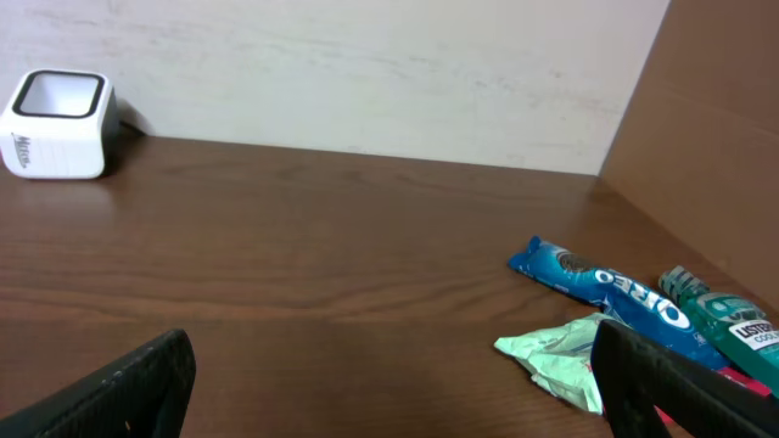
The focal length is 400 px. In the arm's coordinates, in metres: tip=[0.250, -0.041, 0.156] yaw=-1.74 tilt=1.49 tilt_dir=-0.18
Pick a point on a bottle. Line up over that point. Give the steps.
Bottle: pixel (728, 320)
Going straight down, the gripper lands: below the picture
Error right in the picture ≈ 0.333 m
Error up in the picture ≈ 0.203 m
Picture right, in the arm's axes = (cos(yaw), sin(yaw)) = (cos(-1.74), sin(-1.74)) = (-0.168, -0.986)
Picture up, in the arm's axes = (-sin(yaw), cos(yaw)) = (0.986, -0.168)
Move = error right × picture right + error up × picture up = 0.333 × (-0.168, -0.986) + 0.203 × (0.986, -0.168) = (0.144, -0.362) m
Target = tip + move = (0.250, -0.041) + (0.144, -0.362) = (0.394, -0.403) m
Length of the move = √(0.144² + (-0.362)²) = 0.390 m
Already lined up (within 0.02 m)? 0.390 ≥ 0.02, so no
